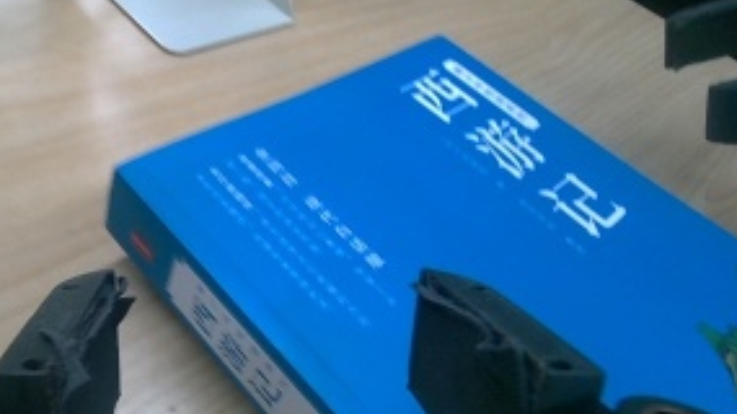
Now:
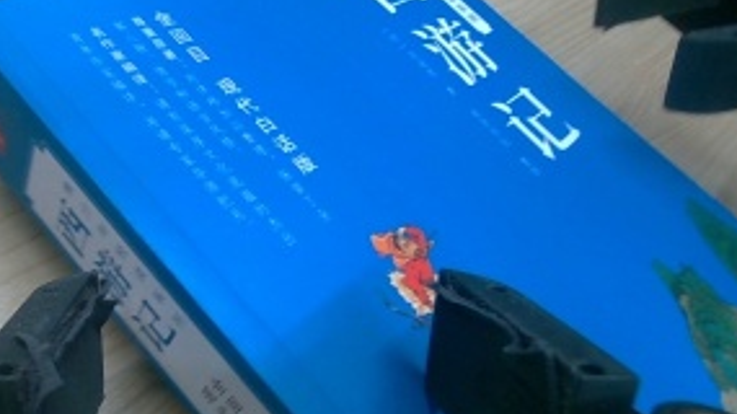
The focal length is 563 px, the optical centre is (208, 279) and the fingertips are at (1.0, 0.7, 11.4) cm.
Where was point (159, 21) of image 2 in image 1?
[259, 157]
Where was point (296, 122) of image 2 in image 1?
[366, 226]
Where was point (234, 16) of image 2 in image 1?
[315, 144]
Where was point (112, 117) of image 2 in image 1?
[229, 235]
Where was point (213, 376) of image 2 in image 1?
out of view
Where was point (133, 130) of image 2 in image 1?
[243, 244]
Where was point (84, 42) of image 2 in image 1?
[206, 180]
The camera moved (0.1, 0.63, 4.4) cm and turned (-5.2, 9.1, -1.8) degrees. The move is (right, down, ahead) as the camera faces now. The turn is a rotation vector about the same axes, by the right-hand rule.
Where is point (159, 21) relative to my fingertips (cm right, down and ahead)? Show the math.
Match in image 1: (259, 157)
Lens distortion: small
Without the rotation = (259, 157) rotated by (5.2, -9.1, 1.8) degrees = (174, 103)
Disparity in y = 103 - 21 = 82 px
Pixels from centre = 103 - 279 = -176 px
Depth = (focal length * move down - pixels from centre * move ahead) / disparity = (563 * 0.63 - (-176) * 4.4) / 82 = (354.69 - (-774.4)) / 82 = 1129.09 / 82 = 13.8 cm
Right of the camera = (x - centre x) * depth / focal length = (159 - 208) * 13.8 / 563 = -1.2 cm
Down from the camera = (y - centre y) * depth / focal length = (21 - 279) * 13.8 / 563 = -6.3 cm
From the fingertips = (right, down, depth) - fingertips = (-1.2, -6.3, 13.8) - (1.0, 0.7, 11.4) = (-2.2, -7.0, 2.4) cm
Would the fingertips close on that exact spot? no
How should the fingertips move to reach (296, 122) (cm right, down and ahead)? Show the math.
Match in image 1: (366, 226)
Lens distortion: small
Without the rotation = (366, 226) rotated by (5.2, -9.1, 1.8) degrees = (277, 180)
Disparity in y = 180 - 122 = 58 px
Pixels from centre = 180 - 279 = -99 px
Depth = (focal length * move down - pixels from centre * move ahead) / disparity = (563 * 0.63 - (-99) * 4.4) / 58 = (354.69 - (-435.6)) / 58 = 790.29 / 58 = 13.6 cm
Right of the camera = (x - centre x) * depth / focal length = (296 - 208) * 13.6 / 563 = 2.1 cm
Down from the camera = (y - centre y) * depth / focal length = (122 - 279) * 13.6 / 563 = -3.8 cm
From the fingertips = (right, down, depth) - fingertips = (2.1, -3.8, 13.6) - (1.0, 0.7, 11.4) = (1.1, -4.5, 2.2) cm
Would the fingertips close on that exact spot? no
